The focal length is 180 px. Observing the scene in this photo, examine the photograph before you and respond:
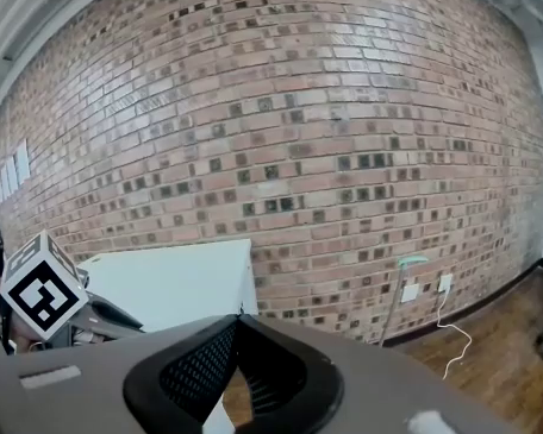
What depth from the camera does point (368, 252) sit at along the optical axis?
69.8cm

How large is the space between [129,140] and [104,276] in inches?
21.57

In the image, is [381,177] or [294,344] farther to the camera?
[381,177]

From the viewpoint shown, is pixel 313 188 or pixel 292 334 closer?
pixel 292 334

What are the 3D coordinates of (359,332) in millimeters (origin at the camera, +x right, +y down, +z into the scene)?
(462, 571, 788)

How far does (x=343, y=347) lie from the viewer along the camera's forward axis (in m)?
0.068

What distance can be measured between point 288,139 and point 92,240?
41.59 inches

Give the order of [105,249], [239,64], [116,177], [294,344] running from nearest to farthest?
[294,344] → [239,64] → [116,177] → [105,249]

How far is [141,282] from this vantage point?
39.9 centimetres

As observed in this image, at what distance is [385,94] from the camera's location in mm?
576

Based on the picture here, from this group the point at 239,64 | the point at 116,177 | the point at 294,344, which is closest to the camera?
the point at 294,344

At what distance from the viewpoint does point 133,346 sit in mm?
51

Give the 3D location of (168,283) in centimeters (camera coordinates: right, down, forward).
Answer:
(-26.0, 17.2, 39.1)

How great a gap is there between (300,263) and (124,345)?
0.684 meters

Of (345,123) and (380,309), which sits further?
(380,309)

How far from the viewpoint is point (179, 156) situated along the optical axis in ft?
1.959

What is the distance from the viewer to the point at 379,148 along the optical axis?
0.618 meters

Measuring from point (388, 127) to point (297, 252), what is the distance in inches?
23.31

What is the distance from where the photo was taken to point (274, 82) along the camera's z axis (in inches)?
22.03

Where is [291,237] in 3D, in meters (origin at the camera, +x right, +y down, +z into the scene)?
(0.074, 0.075, 0.674)

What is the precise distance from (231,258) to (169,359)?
47.3 centimetres

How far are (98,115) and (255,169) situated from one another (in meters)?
0.782

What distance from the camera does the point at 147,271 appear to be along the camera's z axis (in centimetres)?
46.2
